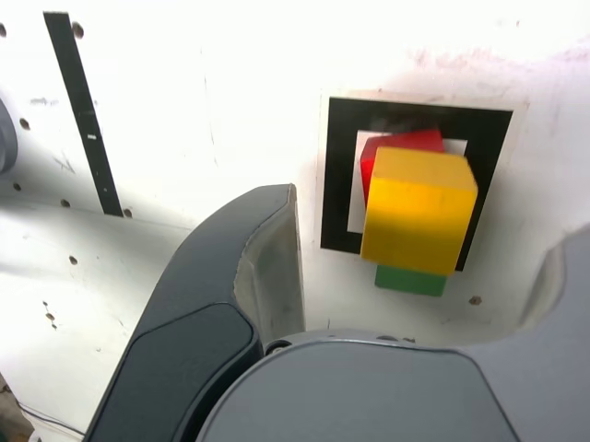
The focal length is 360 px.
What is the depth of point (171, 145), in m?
0.254
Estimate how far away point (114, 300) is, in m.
0.364
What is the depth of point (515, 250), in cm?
22.3
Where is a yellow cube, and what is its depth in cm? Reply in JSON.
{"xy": [417, 210], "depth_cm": 14.2}
